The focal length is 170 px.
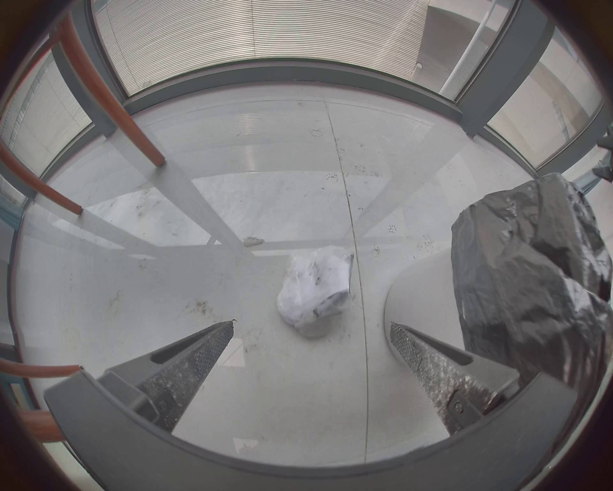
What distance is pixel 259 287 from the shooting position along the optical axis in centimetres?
23.2

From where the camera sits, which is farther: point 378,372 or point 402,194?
point 402,194

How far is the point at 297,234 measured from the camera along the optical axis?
25.7 cm

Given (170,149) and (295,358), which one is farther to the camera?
(170,149)

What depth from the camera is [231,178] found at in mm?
275

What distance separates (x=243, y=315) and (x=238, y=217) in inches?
5.95

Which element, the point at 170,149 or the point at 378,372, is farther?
the point at 170,149

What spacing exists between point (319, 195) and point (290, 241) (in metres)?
0.10

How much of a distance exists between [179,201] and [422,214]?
469 mm

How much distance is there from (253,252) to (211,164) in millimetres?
207

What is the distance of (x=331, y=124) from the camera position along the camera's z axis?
33.6 cm

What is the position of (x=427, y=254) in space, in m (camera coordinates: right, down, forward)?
(0.225, 0.016, 0.266)

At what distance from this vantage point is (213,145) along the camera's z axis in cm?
29.5

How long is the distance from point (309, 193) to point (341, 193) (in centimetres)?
5.7

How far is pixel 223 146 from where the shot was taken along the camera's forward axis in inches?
11.60

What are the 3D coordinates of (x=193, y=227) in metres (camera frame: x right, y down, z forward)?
(-0.191, -0.030, 0.246)

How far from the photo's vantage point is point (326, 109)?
35.4 cm

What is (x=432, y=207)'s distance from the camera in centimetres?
29.6

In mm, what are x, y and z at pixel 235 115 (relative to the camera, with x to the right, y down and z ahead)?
(-175, -320, 325)

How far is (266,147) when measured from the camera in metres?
0.30

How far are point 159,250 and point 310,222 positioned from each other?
0.884 feet
